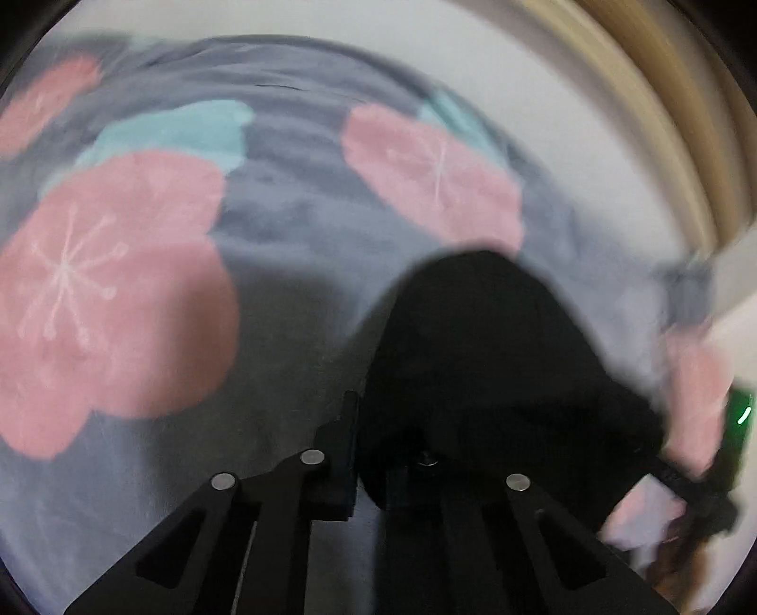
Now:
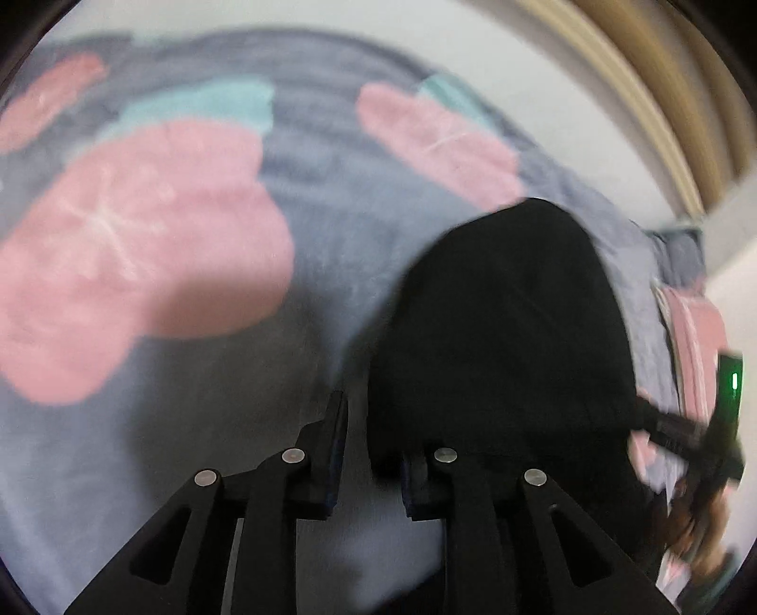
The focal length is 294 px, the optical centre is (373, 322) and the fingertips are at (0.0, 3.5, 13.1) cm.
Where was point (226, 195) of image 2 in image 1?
[176, 254]
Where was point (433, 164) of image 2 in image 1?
[420, 205]
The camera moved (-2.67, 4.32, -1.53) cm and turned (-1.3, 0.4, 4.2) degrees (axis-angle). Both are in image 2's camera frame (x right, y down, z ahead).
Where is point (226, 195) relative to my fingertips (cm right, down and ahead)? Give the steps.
In image 1: (176, 254)
Lens distortion: too large to triangulate
Estimated depth ≈ 14.9 cm
Right of the camera ≈ -8.9 cm
Down from the camera ≈ -7.7 cm
Offset = (right, down, depth) - fingertips = (-8.9, -7.7, 14.9) - (0.0, 3.5, 13.1) = (-8.9, -11.2, 1.8) cm
Would closing now pinch that exact spot? no
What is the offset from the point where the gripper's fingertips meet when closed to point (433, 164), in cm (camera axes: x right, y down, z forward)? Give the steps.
In image 1: (420, 205)
Lens distortion: too large to triangulate
Estimated depth ≈ 24.7 cm
Right of the camera ≈ 5.7 cm
Down from the camera ≈ -15.1 cm
Offset = (right, down, depth) - fingertips = (5.7, -15.1, 24.7) - (0.0, 3.5, 13.1) = (5.7, -18.6, 11.6) cm
Would closing now pinch that exact spot? no
